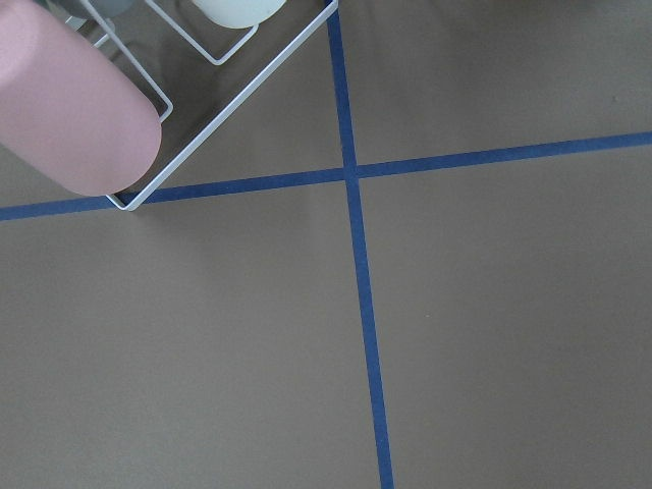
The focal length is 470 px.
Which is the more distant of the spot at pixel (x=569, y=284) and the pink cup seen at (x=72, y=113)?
the spot at pixel (x=569, y=284)
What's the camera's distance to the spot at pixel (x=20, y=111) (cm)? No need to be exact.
roughly 22cm
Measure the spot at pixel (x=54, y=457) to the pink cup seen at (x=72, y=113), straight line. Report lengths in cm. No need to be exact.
roughly 27cm
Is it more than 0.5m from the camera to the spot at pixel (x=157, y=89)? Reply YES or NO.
NO
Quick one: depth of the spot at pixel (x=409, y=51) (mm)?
roughly 357mm
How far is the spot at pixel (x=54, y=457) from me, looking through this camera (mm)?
roughly 362mm
